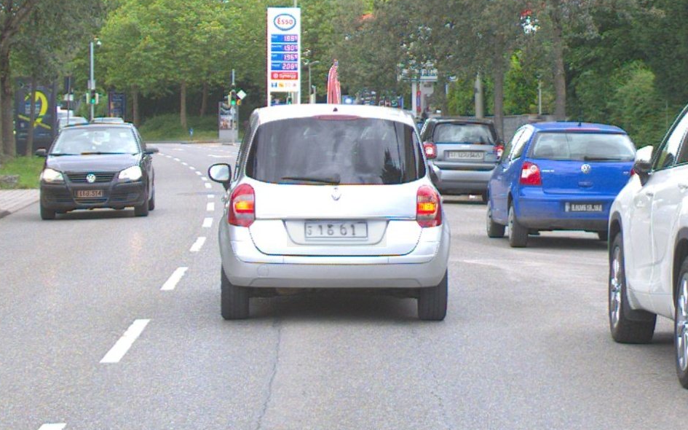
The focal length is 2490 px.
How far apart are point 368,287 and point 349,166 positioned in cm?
84

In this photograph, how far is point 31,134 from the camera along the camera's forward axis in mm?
68099

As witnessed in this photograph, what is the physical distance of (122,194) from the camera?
38.1 meters

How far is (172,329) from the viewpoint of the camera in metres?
18.2

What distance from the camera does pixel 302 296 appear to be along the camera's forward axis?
1714cm

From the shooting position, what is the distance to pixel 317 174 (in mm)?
17022

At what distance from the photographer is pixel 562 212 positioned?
2851cm

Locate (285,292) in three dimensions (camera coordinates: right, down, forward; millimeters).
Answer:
(-405, 527, 17108)

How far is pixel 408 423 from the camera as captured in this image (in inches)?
490

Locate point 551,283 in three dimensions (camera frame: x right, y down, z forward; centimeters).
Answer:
(195, 64, 2344)

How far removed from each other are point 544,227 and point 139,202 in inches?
437

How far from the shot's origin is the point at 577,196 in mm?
28576

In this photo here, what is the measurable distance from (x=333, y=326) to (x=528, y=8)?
2738 cm

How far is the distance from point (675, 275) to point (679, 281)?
222 mm

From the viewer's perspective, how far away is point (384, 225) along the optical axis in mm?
17070

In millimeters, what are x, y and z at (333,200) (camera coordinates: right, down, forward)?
(-73, -104, 17105)
